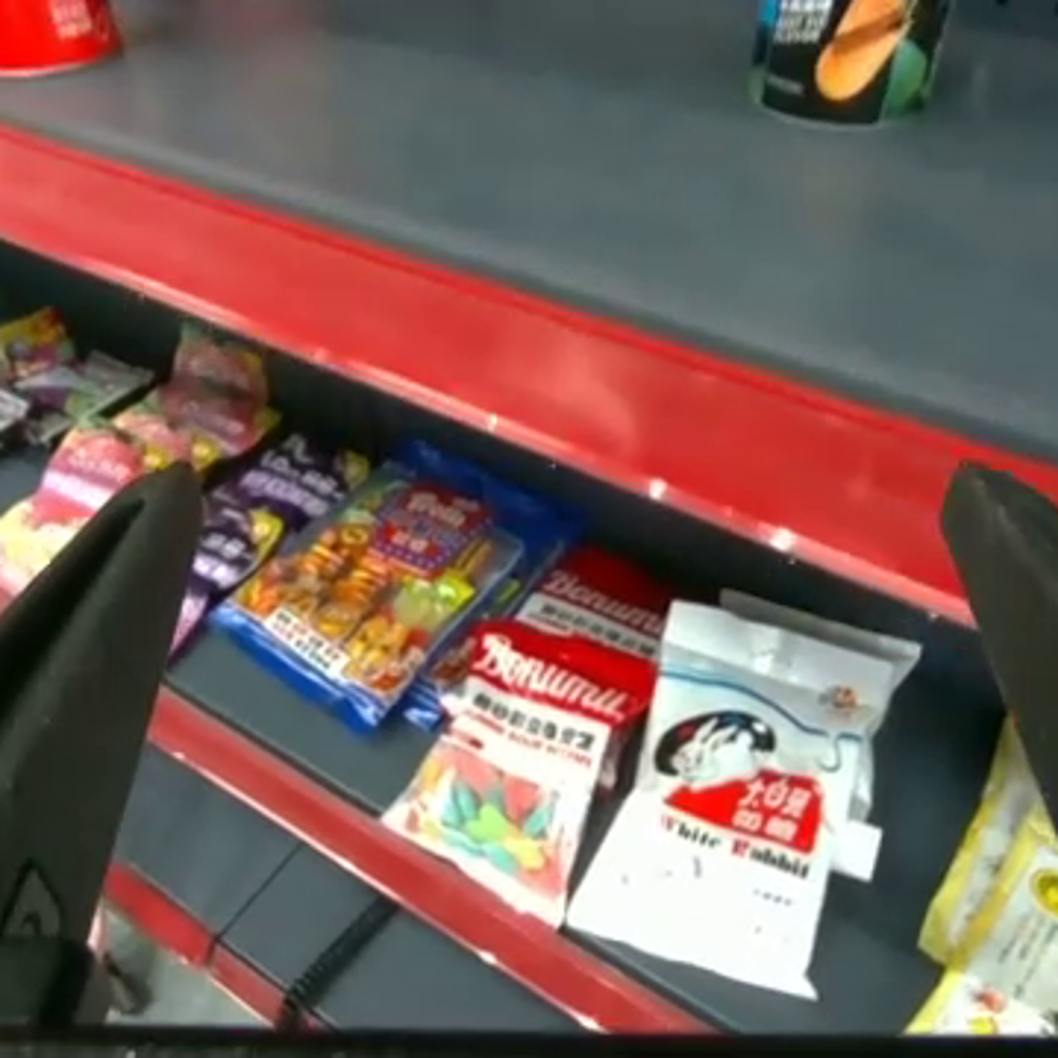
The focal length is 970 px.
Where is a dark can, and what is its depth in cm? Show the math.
Location: (844, 48)
Edge pixels: (753, 61), (933, 61)
Span in the image = 933 - 753 = 180 px
Real span ≈ 6.1 cm
Distance from the camera = focal length × real span / span in the image = 970 × 6.1 / 180 = 32.9 cm
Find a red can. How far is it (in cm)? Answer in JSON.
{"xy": [4, 48], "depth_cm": 39.3}
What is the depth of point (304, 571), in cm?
71.9
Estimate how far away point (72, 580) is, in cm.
9.9
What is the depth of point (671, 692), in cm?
61.7
